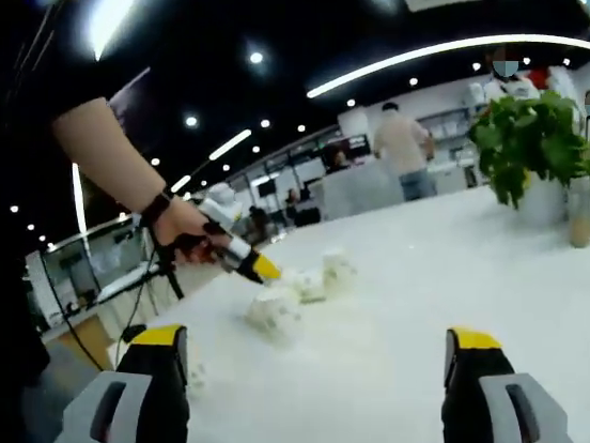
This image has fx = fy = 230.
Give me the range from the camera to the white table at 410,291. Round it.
13in
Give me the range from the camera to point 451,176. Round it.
88in
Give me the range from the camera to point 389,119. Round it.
86in
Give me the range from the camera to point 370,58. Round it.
117in
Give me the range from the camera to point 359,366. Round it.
9in
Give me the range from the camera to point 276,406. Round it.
8in
